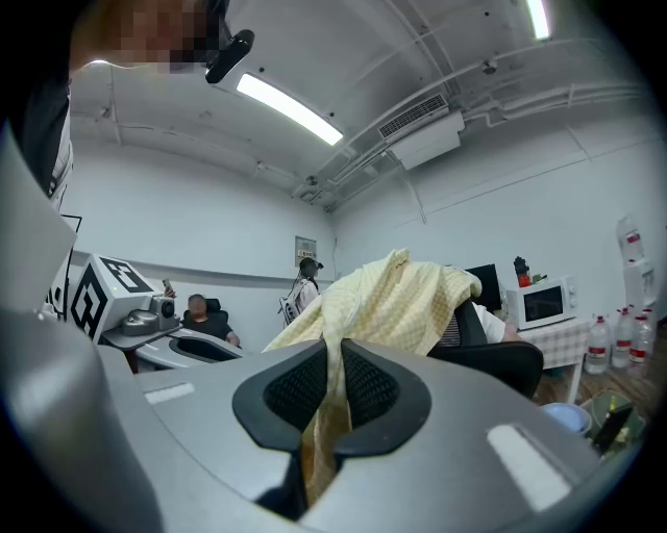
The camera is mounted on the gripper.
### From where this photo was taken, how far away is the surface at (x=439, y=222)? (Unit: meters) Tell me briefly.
Close to 1.89 m.

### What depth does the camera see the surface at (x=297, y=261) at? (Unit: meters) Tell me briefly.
About 2.66 m.

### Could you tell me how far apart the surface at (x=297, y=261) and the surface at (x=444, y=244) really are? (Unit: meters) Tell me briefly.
About 2.25 m, straight-line.

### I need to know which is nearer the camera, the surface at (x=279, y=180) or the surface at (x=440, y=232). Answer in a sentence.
The surface at (x=440, y=232) is nearer the lens.

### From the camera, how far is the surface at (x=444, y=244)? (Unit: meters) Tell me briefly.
Somewhere near 1.83 m.

